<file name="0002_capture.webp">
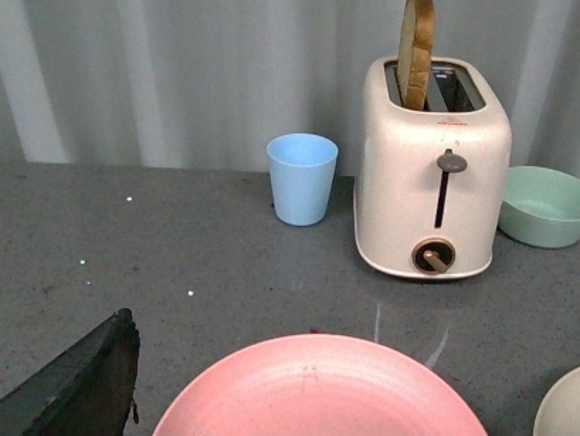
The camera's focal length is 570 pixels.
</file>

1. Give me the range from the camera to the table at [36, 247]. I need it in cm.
60.3 cm
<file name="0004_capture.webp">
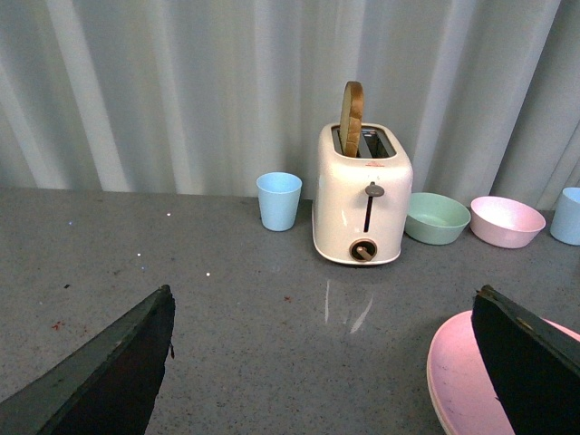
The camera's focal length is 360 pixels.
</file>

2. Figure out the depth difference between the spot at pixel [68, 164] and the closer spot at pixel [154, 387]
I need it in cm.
65.5 cm
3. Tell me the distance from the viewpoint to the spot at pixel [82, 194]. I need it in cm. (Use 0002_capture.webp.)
69.6 cm
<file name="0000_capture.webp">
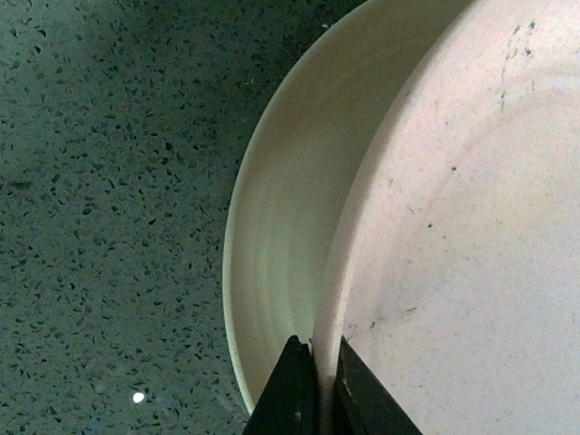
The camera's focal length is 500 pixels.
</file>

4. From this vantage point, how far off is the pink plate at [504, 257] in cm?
13.8 cm
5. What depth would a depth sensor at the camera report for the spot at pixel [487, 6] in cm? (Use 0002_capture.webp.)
64.5 cm
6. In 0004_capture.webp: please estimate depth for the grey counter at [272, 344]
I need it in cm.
43.3 cm
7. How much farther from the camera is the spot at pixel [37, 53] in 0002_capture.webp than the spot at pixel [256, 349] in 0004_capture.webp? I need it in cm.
25.5 cm
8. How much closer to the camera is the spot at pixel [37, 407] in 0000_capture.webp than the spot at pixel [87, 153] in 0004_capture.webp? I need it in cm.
56.8 cm
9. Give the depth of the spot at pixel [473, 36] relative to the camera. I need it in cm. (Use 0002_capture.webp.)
66.4 cm
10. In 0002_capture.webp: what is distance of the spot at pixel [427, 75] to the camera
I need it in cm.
52.4 cm
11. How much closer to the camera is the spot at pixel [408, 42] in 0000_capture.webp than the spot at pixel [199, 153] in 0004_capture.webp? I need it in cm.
53.0 cm
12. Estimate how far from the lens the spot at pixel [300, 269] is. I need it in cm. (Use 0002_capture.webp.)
57.7 cm
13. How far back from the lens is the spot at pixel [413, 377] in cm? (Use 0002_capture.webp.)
43.3 cm
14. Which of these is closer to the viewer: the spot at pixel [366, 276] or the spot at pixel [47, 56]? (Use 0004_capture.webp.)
the spot at pixel [366, 276]
